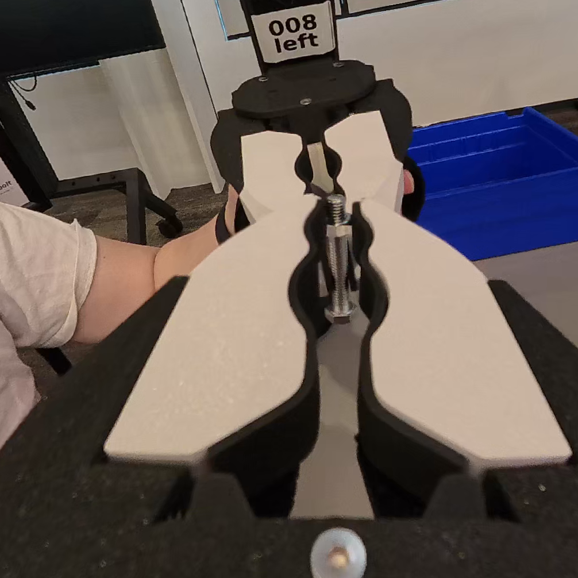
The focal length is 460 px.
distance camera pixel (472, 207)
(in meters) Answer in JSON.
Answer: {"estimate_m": 0.468}
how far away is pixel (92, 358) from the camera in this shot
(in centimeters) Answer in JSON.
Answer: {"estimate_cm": 8.2}
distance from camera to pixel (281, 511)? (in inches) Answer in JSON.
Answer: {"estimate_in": 13.9}
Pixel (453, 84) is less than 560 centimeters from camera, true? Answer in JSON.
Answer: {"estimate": true}
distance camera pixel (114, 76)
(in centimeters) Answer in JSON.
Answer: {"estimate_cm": 248.4}
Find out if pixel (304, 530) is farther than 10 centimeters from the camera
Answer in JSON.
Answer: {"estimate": false}
